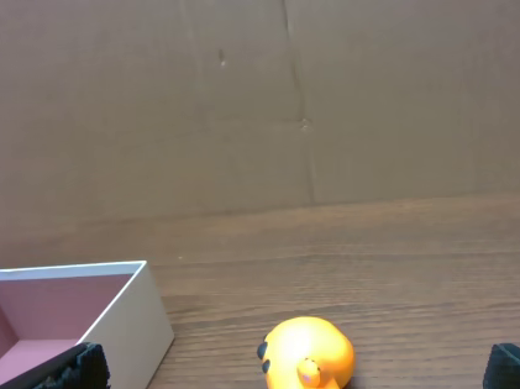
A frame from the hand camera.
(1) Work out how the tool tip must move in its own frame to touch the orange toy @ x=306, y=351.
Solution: Shift 1.1 centimeters to the right, 12.6 centimeters down and 14.2 centimeters forward.
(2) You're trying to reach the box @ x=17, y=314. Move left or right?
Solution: Left, no doubt.
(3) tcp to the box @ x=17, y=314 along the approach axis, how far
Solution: 25.7 centimeters in the pointing direction.
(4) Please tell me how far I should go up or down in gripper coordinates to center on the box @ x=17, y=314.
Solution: In gripper coordinates, the vertical correction needed to align with the box @ x=17, y=314 is 18.5 centimeters down.
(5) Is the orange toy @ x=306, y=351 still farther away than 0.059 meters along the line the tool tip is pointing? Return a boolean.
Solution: True
